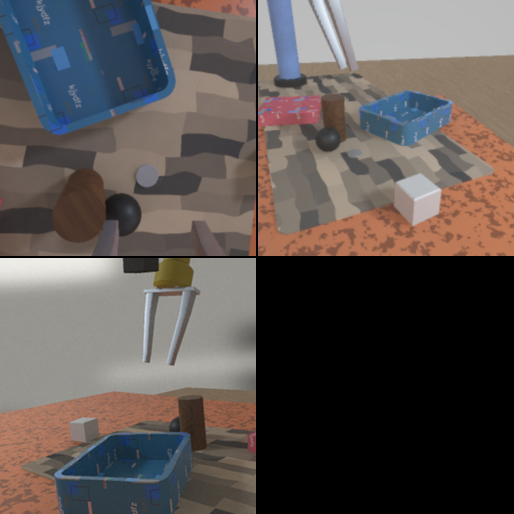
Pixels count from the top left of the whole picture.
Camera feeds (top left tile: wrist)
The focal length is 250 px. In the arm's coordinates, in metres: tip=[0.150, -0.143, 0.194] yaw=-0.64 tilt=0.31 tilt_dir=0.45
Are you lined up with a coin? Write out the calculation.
Coin: at (147, 175)
Where the gripper would land: (126, 171)
Offset right in the image ≈ 0.022 m
Offset up in the image ≈ -0.005 m
Image right, in the arm's axes = (cos(yaw), sin(yaw)) = (cos(-0.64), sin(-0.64)) = (0.802, -0.597)
Image up, in the arm's axes = (-sin(yaw), cos(yaw)) = (0.597, 0.802)
Move = offset right × image right + offset up × image up = 0.022 × (0.802, -0.597) + (-0.005) × (0.597, 0.802) = (0.015, -0.017) m
Goal = tip + move = (0.150, -0.143) + (0.015, -0.017) = (0.165, -0.160) m
Length of the move = √(0.015² + (-0.017)²) = 0.023 m
Lined up (within 0.02 m)? 0.023 ≥ 0.02, so no
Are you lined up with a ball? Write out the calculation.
Ball: at (124, 212)
Where the gripper would land: (126, 171)
Offset right in the image ≈ -0.006 m
Offset up in the image ≈ -0.028 m
Image right, in the arm's axes = (cos(yaw), sin(yaw)) = (cos(-0.64), sin(-0.64)) = (0.802, -0.597)
Image up, in the arm's axes = (-sin(yaw), cos(yaw)) = (0.597, 0.802)
Move = offset right × image right + offset up × image up = -0.006 × (0.802, -0.597) + (-0.028) × (0.597, 0.802) = (-0.022, -0.019) m
Goal = tip + move = (0.150, -0.143) + (-0.022, -0.019) = (0.128, -0.162) m
Length of the move = √((-0.022)² + (-0.019)²) = 0.029 m
Lined up (within 0.02 m)? 0.029 ≥ 0.02, so no
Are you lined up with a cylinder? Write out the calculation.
Cylinder: at (80, 207)
Where the gripper would land: (126, 171)
Offset right in the image ≈ -0.041 m
Offset up in the image ≈ -0.007 m
Image right, in the arm's axes = (cos(yaw), sin(yaw)) = (cos(-0.64), sin(-0.64)) = (0.802, -0.597)
Image up, in the arm's axes = (-sin(yaw), cos(yaw)) = (0.597, 0.802)
Move = offset right × image right + offset up × image up = -0.041 × (0.802, -0.597) + (-0.007) × (0.597, 0.802) = (-0.037, 0.019) m
Goal = tip + move = (0.150, -0.143) + (-0.037, 0.019) = (0.113, -0.124) m
Length of the move = √((-0.037)² + 0.019²) = 0.042 m
Lined up (within 0.02 m)? 0.042 ≥ 0.02, so no
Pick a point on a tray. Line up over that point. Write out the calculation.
Tray: at (78, 31)
Where the gripper would land: (126, 171)
Offset right in the image ≈ -0.046 m
Offset up in the image ≈ 0.135 m
Image right, in the arm's axes = (cos(yaw), sin(yaw)) = (cos(-0.64), sin(-0.64)) = (0.802, -0.597)
Image up, in the arm's axes = (-sin(yaw), cos(yaw)) = (0.597, 0.802)
Move = offset right × image right + offset up × image up = -0.046 × (0.802, -0.597) + 0.135 × (0.597, 0.802) = (0.044, 0.136) m
Goal = tip + move = (0.150, -0.143) + (0.044, 0.136) = (0.194, -0.007) m
Length of the move = √(0.044² + 0.136²) = 0.143 m
Lined up to begin with (within 0.02 m)? 0.143 ≥ 0.02, so no
